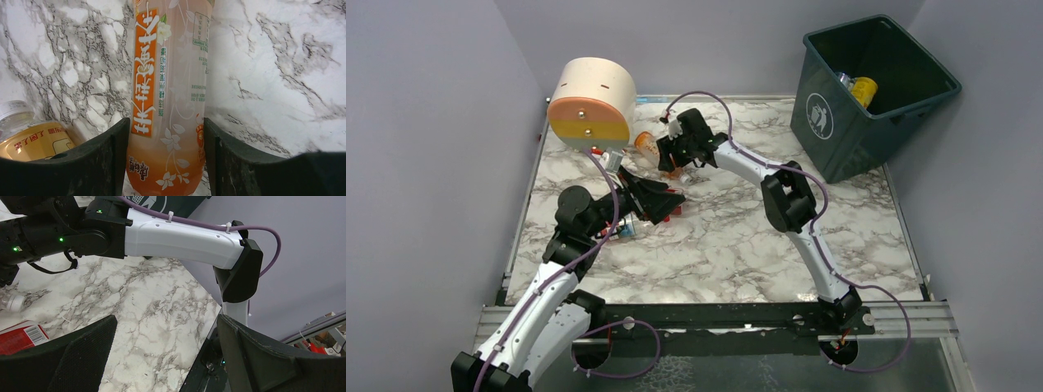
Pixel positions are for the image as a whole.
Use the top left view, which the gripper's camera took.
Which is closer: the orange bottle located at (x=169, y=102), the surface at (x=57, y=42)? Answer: The orange bottle located at (x=169, y=102)
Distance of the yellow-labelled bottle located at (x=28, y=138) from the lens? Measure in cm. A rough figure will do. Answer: 16 centimetres
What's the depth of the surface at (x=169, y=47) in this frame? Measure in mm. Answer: 111 millimetres
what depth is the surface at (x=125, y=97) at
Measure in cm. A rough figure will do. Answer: 19 centimetres
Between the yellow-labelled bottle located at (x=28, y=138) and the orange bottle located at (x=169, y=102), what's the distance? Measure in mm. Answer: 138 millimetres
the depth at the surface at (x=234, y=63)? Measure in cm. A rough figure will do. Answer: 16 centimetres
